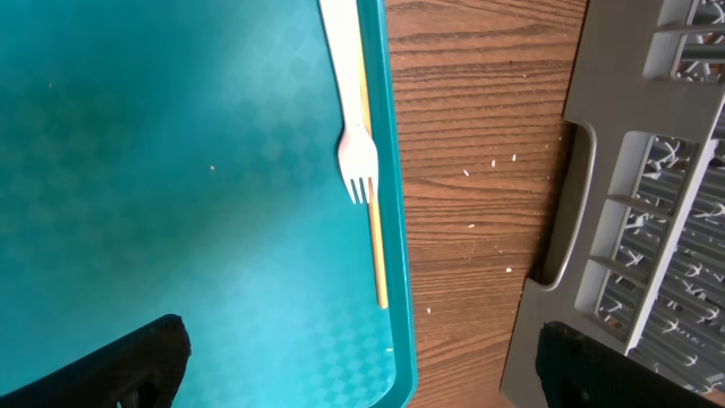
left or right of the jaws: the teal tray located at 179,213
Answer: left
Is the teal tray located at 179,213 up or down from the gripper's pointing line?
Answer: down
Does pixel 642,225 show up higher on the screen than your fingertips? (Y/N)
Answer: Y
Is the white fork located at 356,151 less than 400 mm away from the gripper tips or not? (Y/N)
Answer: Y
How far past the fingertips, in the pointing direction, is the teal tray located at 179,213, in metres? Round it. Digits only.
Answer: 0.13
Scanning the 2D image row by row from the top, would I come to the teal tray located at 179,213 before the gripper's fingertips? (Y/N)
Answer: Y
